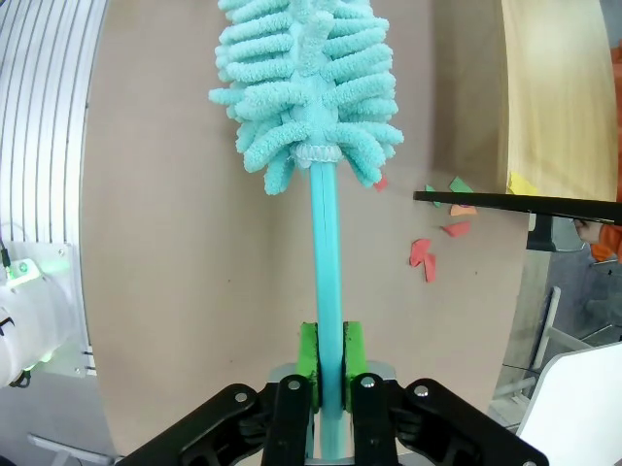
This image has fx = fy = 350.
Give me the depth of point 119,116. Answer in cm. 36.3
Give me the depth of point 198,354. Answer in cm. 41.2
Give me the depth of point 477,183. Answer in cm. 39.4
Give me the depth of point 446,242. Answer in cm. 40.4
